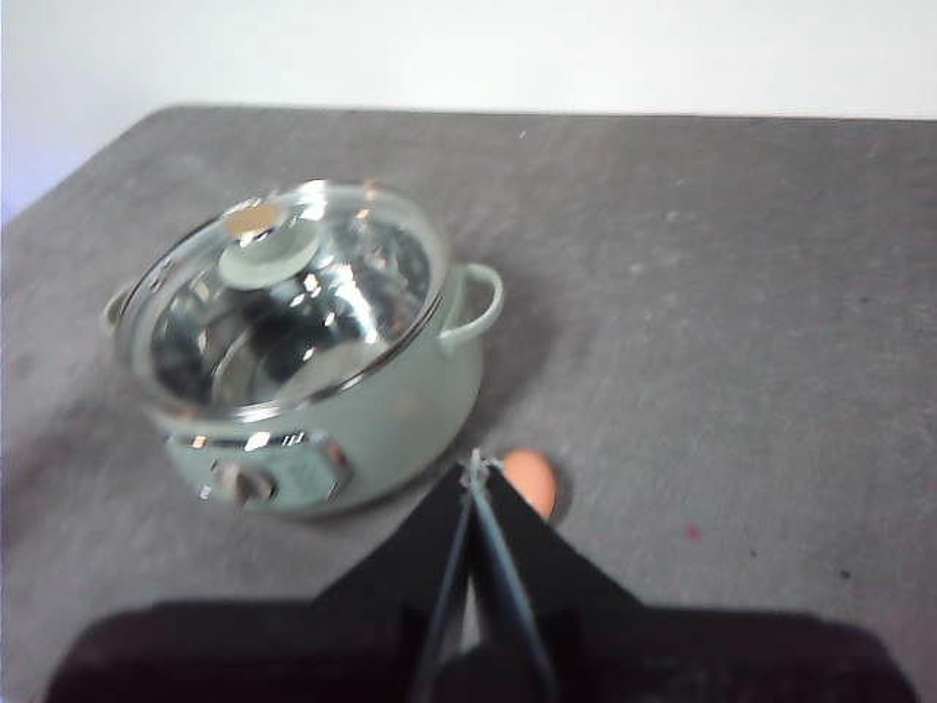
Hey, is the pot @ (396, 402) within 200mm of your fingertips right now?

no

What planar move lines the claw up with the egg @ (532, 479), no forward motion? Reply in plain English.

35mm right and 167mm down to line up with the egg @ (532, 479).

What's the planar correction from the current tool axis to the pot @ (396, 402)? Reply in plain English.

To center the pot @ (396, 402) on the tool axis, the gripper moves 53mm left and 110mm down.

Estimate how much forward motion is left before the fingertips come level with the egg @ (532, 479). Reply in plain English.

Around 262mm to go.

